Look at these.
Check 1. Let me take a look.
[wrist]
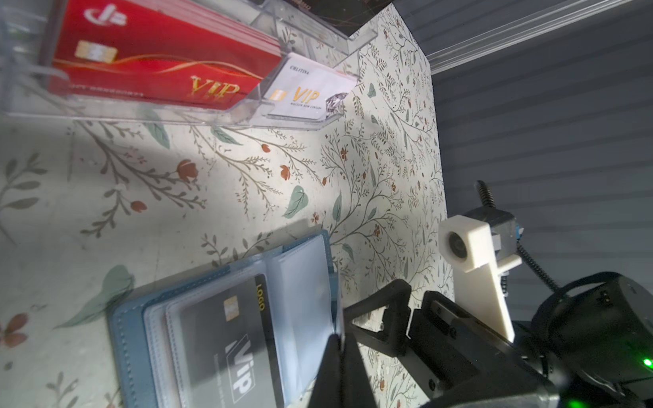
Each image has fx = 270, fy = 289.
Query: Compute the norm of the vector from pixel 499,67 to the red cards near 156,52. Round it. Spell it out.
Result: Seventy-nine centimetres
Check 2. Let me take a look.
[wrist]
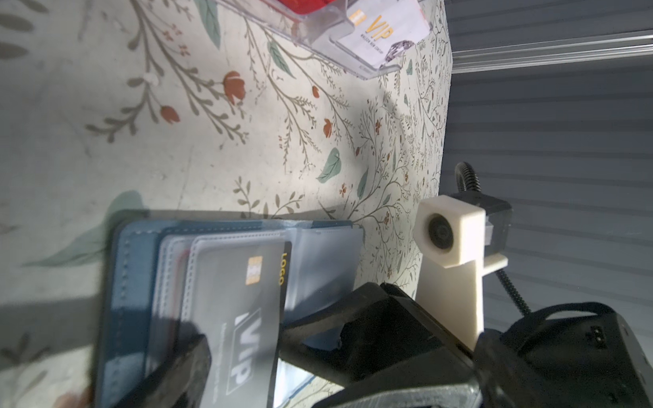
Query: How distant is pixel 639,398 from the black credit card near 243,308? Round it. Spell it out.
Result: Twenty-one centimetres
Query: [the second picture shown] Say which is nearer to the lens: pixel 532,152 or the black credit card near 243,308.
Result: The black credit card near 243,308
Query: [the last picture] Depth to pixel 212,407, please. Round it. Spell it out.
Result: Eleven centimetres
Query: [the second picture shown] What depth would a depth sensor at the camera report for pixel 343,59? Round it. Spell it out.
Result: Seventeen centimetres
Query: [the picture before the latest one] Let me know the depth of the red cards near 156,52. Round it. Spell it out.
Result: Eleven centimetres
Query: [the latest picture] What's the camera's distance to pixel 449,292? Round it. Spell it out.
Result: Sixteen centimetres
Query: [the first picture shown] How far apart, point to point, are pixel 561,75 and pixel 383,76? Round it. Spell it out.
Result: Forty-nine centimetres
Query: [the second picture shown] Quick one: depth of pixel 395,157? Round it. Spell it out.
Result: Thirty-two centimetres
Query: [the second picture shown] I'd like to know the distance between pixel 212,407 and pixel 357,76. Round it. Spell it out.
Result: Twenty-one centimetres
